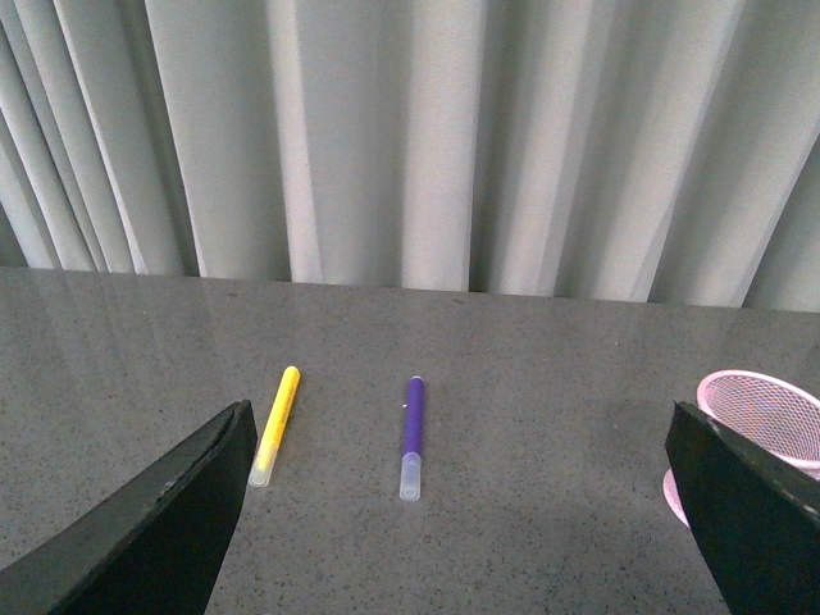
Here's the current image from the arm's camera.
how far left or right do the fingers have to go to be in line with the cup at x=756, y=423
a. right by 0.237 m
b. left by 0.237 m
a
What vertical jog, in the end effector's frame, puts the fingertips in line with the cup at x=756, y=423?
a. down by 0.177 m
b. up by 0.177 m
a
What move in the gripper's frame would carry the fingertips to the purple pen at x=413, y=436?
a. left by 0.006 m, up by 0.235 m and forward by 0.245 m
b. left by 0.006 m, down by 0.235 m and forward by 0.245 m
b
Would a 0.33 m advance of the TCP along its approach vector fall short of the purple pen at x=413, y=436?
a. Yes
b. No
b
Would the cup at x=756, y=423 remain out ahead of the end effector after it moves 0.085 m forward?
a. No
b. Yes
b
